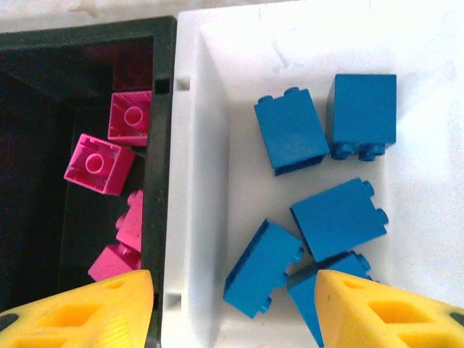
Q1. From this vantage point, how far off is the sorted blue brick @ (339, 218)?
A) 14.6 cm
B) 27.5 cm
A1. A

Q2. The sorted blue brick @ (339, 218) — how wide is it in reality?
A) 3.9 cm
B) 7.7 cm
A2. A

